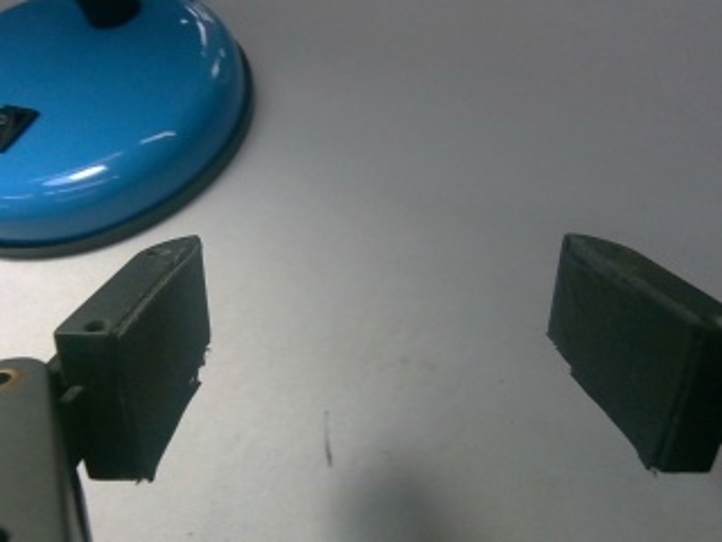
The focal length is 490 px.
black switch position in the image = <3, 127>
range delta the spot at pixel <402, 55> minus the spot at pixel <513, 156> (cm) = 3
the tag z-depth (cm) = no tag in this image
